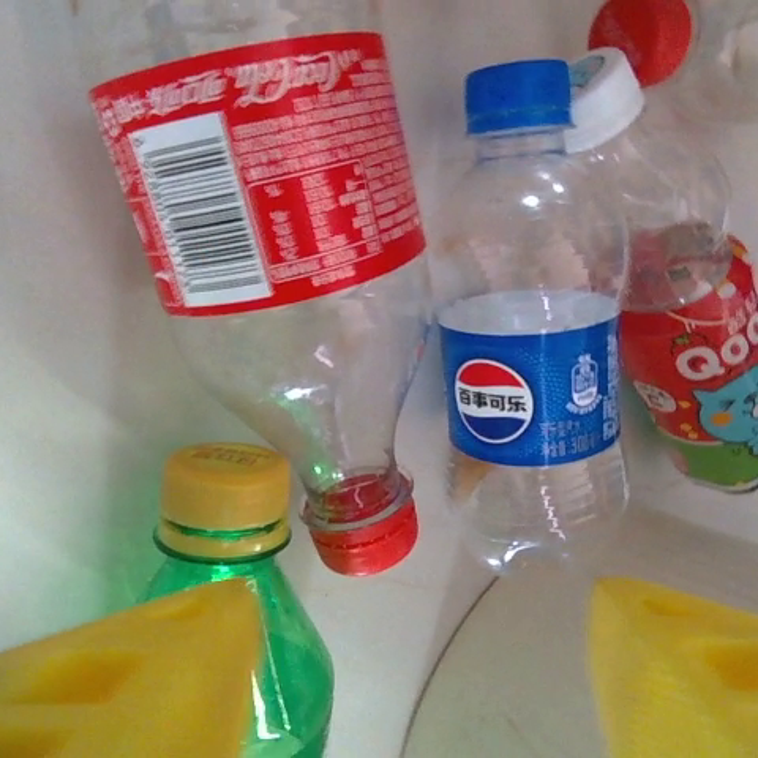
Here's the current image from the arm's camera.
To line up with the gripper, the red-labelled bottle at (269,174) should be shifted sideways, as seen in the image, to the right.
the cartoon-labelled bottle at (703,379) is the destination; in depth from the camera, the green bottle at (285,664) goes farther
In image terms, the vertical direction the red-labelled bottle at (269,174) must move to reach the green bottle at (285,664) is down.
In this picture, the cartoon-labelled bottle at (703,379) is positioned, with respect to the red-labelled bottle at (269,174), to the right.
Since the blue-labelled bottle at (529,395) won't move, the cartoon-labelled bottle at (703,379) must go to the left in the image to meet it.
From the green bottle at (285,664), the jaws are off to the right as seen in the photo.
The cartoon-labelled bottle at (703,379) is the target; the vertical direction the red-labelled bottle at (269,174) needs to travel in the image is down.
